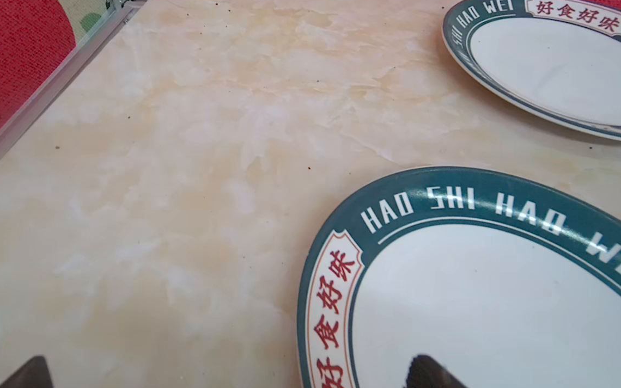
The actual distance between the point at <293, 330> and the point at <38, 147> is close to 0.189 metres.
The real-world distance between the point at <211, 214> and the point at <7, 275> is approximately 0.106 metres.
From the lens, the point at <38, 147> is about 0.204 metres away.
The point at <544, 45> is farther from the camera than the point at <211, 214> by 0.143 metres.
